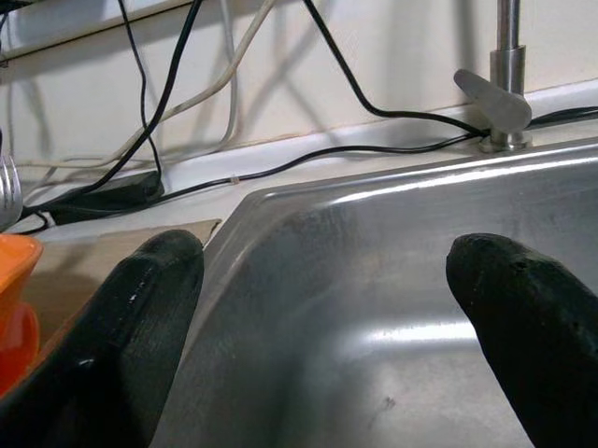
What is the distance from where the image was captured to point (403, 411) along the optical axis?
33.4 centimetres

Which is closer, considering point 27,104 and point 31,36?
point 31,36

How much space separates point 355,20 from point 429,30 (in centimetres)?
7.6

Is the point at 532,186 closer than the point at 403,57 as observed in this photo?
Yes

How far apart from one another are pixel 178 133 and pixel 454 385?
1.356 feet

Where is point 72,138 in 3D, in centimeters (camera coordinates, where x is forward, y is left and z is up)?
(49.3, 30.0, 10.7)

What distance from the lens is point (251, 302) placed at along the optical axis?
0.938ft

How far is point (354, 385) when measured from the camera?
0.359 metres

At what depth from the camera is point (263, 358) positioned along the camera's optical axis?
0.952 ft

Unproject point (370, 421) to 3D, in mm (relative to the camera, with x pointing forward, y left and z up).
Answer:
(331, -64, -180)

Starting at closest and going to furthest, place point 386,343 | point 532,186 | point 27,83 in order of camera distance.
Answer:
point 532,186, point 386,343, point 27,83

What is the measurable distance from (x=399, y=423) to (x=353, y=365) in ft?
0.217

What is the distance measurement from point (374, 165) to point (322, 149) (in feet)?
0.222

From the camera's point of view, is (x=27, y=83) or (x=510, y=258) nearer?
(x=510, y=258)

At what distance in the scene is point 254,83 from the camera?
429mm

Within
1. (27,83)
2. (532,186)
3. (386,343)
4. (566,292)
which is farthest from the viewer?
(27,83)

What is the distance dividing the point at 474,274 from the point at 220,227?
288 mm

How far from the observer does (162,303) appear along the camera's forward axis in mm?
71

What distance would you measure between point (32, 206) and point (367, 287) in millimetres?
435

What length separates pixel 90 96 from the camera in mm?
461

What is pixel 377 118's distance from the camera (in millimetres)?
426

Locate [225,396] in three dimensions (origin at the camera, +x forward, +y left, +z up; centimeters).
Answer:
(22.8, 4.5, -10.9)

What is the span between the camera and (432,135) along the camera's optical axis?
1.333ft
